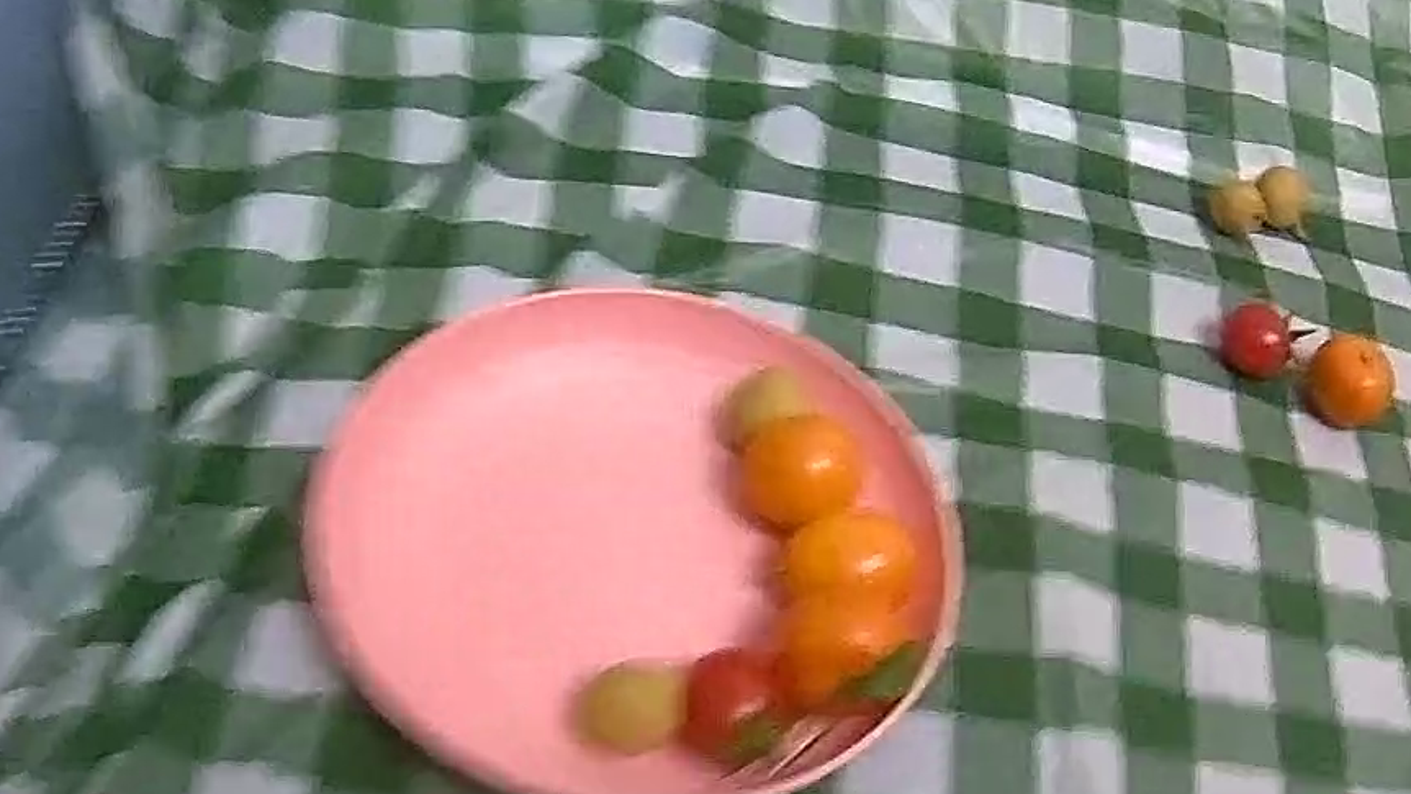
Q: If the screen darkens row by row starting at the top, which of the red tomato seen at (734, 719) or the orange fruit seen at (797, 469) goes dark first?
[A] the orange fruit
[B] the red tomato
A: [A] the orange fruit
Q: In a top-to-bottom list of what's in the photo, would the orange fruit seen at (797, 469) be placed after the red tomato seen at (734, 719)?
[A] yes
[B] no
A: [B] no
